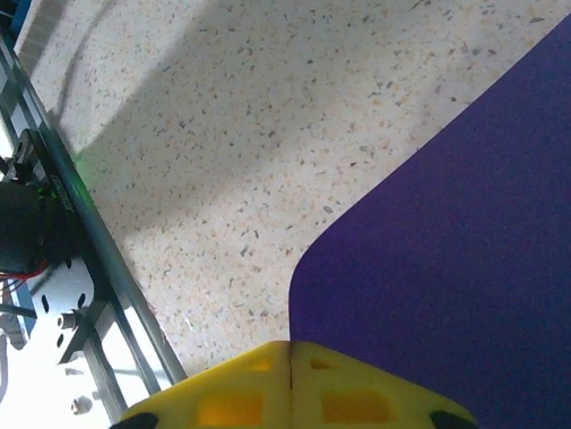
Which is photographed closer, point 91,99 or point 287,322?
point 287,322

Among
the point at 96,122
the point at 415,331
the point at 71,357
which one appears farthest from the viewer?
the point at 96,122

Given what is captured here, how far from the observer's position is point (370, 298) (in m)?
0.153

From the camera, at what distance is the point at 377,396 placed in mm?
71

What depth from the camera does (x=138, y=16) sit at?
0.955ft

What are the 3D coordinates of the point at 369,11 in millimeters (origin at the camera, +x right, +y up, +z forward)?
(33, 80, 172)

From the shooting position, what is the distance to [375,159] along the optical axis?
0.163 m

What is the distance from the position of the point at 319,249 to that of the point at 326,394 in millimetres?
101

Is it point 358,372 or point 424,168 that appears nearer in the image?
point 358,372

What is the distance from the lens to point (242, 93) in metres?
0.214

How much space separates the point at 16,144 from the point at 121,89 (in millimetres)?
187

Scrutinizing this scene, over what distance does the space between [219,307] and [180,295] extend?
3.1 centimetres

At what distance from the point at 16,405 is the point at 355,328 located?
30.5 centimetres

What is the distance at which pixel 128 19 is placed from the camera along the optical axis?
0.983ft

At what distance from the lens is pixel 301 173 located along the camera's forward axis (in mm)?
185

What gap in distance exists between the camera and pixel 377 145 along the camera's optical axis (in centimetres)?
16.3

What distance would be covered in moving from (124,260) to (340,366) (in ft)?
0.696

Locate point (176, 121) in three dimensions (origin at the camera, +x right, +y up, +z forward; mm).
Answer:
(-61, 52, 247)

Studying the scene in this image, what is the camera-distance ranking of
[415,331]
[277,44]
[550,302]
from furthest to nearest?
[277,44]
[415,331]
[550,302]

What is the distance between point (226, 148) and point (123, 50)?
14.0 centimetres

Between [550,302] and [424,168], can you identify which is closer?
[550,302]

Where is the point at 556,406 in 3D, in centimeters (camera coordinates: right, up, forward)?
(6.9, -4.9, 11.2)

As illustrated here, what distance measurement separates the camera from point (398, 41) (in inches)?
6.39
